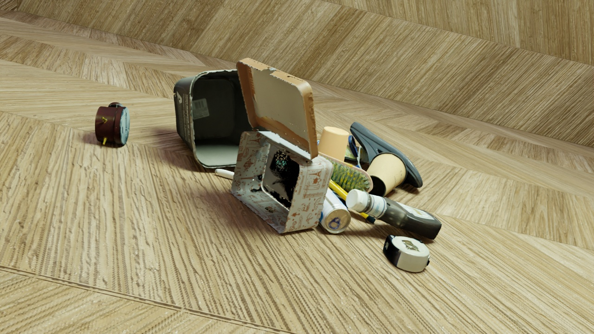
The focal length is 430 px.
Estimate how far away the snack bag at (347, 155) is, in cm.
120.5
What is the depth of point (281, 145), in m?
0.665
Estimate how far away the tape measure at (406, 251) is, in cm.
69.6
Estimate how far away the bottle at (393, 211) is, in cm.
77.6
